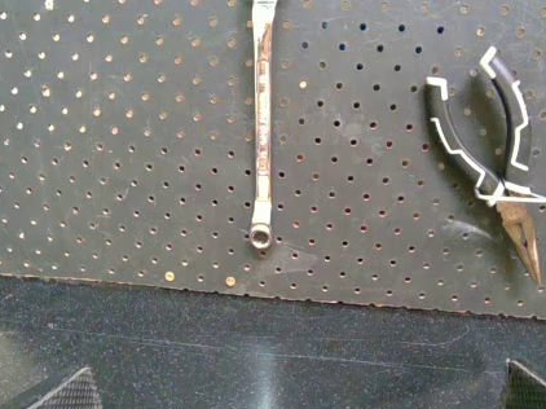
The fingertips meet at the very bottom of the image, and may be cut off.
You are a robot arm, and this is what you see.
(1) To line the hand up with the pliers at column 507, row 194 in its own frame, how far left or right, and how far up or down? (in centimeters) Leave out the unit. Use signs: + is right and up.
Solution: (14.1, -3.3)
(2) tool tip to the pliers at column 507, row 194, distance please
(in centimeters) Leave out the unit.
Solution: 26.0
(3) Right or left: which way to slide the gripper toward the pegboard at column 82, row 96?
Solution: left
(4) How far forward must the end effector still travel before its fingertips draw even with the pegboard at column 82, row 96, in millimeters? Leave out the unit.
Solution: 249
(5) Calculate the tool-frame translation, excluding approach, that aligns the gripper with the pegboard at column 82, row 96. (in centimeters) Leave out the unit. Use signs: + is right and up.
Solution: (-17.4, 2.6)
